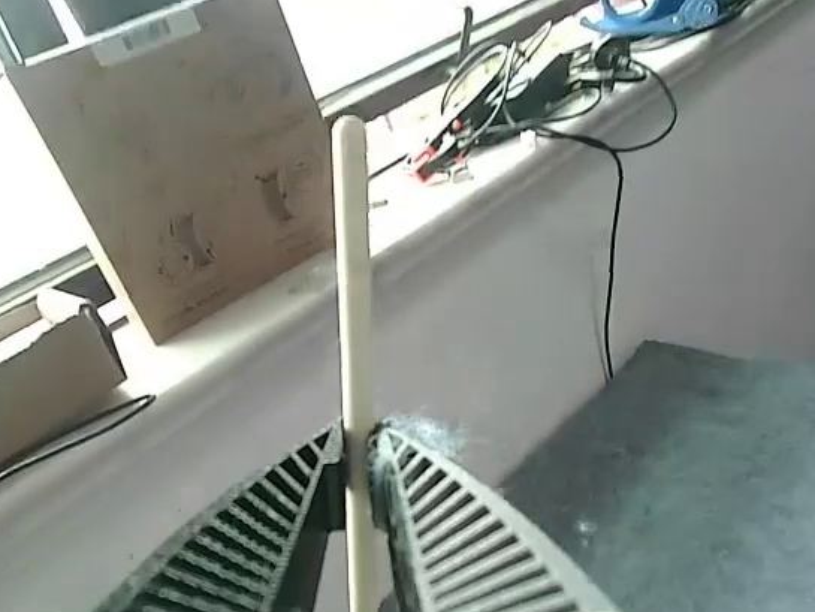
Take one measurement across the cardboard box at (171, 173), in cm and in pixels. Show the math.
Physical size ≈ 18.4 cm
Endpoints: (81, 208), (320, 118)
Size in the image = sqrt((320 - 81)^2 + (208 - 118)^2) = 255 px
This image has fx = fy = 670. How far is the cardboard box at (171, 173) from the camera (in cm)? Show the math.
Depth = focal length * physical size / size in the image = 670 * 18.4 / 255 = 48.3 cm
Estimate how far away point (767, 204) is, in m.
0.928
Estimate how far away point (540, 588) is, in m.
0.089
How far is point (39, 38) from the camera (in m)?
0.506
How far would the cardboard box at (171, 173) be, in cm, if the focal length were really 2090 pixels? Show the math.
Depth = focal length * physical size / size in the image = 2090 * 18.4 / 255 = 150.8 cm
